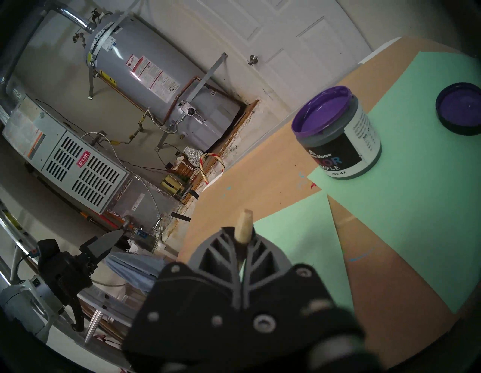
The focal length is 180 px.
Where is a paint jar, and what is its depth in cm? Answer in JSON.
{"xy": [331, 126], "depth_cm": 15.7}
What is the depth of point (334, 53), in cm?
93.8
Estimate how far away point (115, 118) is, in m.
1.745
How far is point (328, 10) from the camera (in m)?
0.731
